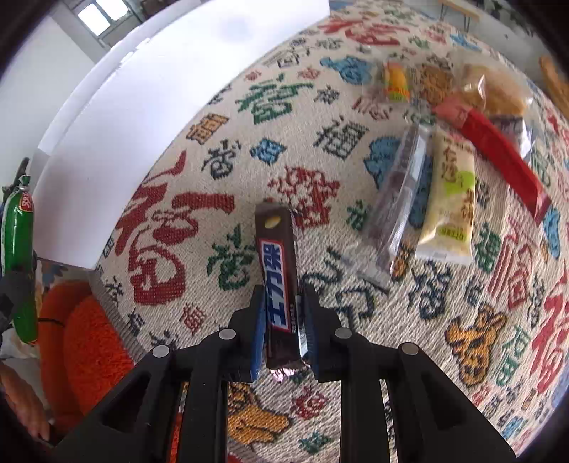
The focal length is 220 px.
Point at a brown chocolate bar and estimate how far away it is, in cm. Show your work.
Position in the image: (275, 256)
Endpoints: (264, 285), (297, 282)
Apparent span = √((297 - 264)² + (285 - 282)²) = 33 px
True span ≈ 1.7 cm
Distance = focal length · true span / apparent span = 220 · 1.7 / 33 = 11.3 cm
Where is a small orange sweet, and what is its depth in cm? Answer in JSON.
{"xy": [395, 83], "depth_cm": 13.1}
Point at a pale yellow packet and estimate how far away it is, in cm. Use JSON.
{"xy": [450, 199], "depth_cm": 10.3}
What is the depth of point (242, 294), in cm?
13.4
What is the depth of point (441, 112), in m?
0.125
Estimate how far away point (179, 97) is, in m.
0.159
